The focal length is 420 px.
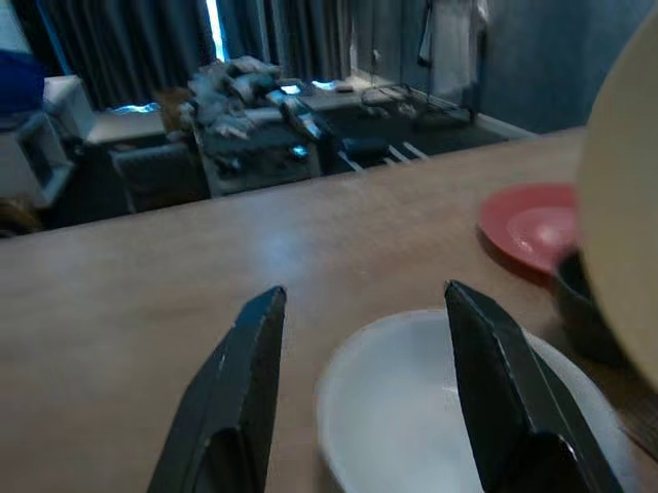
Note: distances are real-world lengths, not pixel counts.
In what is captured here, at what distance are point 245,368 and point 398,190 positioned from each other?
47.4 cm

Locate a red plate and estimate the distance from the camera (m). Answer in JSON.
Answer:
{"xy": [529, 220], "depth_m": 0.436}

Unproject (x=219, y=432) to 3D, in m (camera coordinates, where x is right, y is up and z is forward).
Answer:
(-0.017, -0.028, 0.064)

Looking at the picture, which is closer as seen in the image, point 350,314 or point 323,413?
point 323,413

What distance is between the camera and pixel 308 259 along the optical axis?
0.407 metres

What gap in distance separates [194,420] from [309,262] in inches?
13.24

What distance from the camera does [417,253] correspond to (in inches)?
16.05

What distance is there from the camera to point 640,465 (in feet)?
0.749

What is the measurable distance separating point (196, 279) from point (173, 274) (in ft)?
0.093

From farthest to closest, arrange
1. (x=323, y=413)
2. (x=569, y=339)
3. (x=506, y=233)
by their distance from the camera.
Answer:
(x=506, y=233) → (x=569, y=339) → (x=323, y=413)

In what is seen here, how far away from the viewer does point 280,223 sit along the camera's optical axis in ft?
1.542

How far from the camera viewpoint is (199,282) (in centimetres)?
38.5

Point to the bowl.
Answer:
[432,412]

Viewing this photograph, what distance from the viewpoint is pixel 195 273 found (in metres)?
0.396

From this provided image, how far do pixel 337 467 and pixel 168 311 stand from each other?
0.716 feet

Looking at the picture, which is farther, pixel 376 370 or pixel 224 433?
pixel 376 370

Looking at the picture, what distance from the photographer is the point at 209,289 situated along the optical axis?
14.81 inches

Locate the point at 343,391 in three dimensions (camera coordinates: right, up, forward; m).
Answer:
(0.008, -0.082, 0.238)

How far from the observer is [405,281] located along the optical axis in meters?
0.369
